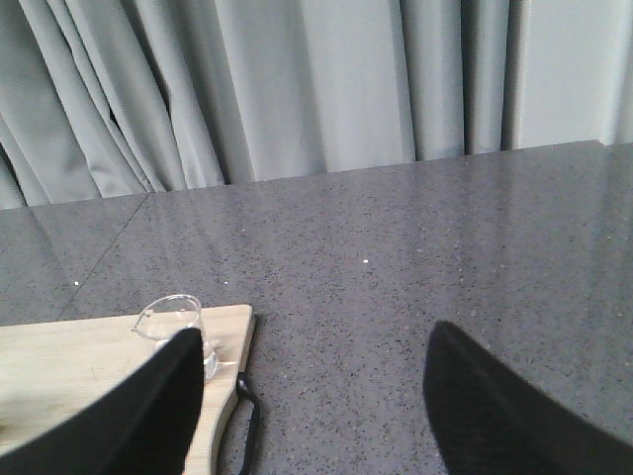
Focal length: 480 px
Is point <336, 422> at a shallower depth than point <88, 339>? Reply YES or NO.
YES
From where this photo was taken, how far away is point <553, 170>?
Point <553, 170> sits about 644 millimetres away.
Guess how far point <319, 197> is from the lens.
I'd estimate 676 millimetres.
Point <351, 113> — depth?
It's about 705 millimetres away.
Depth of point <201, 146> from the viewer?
Estimated at 727 millimetres.
